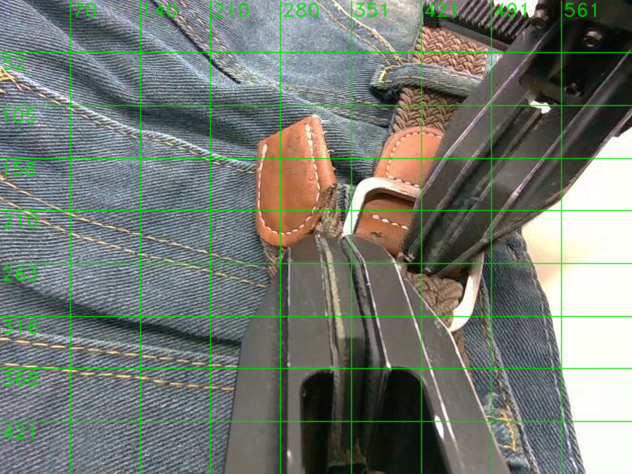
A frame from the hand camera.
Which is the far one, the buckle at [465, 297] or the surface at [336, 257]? buckle at [465, 297]
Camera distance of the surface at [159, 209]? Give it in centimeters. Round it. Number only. 11
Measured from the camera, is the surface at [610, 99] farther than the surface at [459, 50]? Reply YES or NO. NO
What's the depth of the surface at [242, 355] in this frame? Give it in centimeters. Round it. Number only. 6
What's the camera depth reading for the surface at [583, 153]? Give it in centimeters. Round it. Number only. 9
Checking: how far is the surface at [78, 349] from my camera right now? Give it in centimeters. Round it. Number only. 9
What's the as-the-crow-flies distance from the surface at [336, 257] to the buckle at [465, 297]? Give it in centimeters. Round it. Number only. 5
